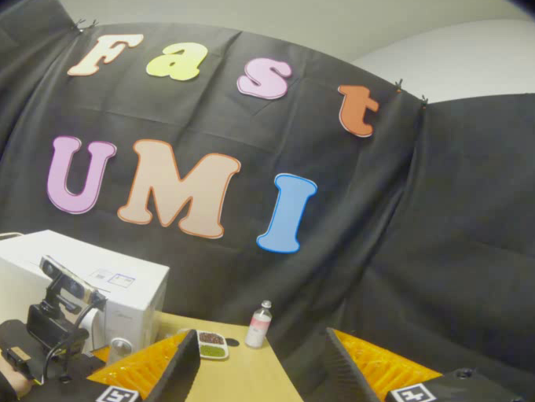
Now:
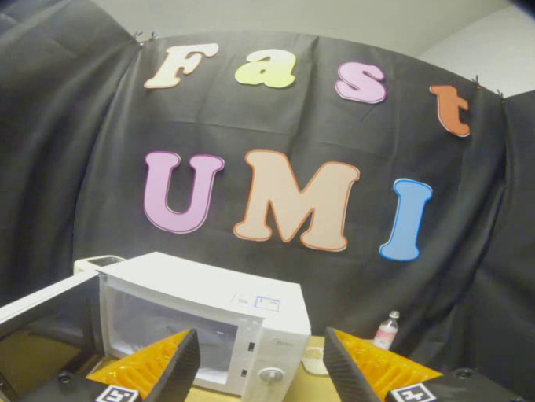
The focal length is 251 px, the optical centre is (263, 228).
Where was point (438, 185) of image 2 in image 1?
[325, 182]
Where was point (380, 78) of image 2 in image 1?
[286, 75]
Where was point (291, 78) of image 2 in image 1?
[195, 71]
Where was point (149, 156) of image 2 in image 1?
[56, 141]
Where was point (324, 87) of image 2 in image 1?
[226, 82]
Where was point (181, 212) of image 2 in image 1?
[76, 193]
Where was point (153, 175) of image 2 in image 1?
[57, 158]
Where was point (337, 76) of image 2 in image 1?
[242, 71]
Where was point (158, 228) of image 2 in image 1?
[57, 208]
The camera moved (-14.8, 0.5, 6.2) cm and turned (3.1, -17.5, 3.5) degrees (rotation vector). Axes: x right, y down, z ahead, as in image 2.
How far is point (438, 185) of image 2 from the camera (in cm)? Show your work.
Match in image 1: (325, 182)
Lens distortion: too large to triangulate
Depth by eye ≈ 72.3 cm
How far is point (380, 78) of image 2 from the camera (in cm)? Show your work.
Match in image 1: (286, 75)
Lens distortion: too large to triangulate
Depth by eye ≈ 71.8 cm
